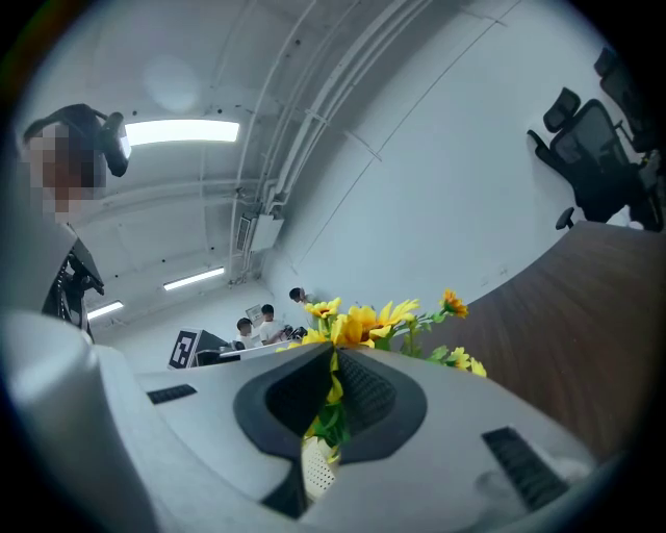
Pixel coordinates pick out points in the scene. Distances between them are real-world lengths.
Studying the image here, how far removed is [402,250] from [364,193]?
79.2 cm

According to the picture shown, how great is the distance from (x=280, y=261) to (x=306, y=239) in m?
1.116

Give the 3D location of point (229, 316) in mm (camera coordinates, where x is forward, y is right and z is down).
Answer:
(3419, -2657, 1379)

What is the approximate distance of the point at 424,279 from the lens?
1.569 metres

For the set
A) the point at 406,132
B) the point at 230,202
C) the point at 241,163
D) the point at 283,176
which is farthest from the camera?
the point at 230,202

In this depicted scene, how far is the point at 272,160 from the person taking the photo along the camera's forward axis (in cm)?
181.0

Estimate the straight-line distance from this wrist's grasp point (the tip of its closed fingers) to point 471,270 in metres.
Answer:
1.718

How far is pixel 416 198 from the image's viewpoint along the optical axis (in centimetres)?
138.5

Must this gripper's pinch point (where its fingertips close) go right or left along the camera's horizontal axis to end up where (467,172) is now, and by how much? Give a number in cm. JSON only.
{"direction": "right", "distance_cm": 116.6}

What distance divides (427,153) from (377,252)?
1190 millimetres

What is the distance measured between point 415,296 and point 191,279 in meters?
3.522

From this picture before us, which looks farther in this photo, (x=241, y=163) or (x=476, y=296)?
(x=241, y=163)

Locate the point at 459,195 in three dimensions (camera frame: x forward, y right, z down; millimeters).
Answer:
(1114, 1118, -604)

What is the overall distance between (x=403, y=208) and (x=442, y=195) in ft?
1.358

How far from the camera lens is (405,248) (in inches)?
63.71

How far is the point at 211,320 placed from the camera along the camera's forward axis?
313.8 centimetres

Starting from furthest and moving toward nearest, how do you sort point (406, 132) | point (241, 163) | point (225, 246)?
point (225, 246) → point (241, 163) → point (406, 132)

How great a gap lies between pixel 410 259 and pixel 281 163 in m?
2.367

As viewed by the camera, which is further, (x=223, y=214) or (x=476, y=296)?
(x=223, y=214)

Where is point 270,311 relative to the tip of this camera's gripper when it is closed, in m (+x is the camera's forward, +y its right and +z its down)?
(2.169, -0.993, 0.713)

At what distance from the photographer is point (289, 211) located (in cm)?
273.2

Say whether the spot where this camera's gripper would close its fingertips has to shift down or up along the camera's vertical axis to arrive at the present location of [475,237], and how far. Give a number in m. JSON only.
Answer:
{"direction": "up", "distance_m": 0.278}

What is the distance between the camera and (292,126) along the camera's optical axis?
182.4 cm

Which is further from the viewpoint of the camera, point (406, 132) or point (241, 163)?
point (241, 163)

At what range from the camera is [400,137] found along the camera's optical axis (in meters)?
1.271

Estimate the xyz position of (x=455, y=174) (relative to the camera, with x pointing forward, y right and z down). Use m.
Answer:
(1.076, 1.077, -0.787)

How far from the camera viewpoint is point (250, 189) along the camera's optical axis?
2.289 meters
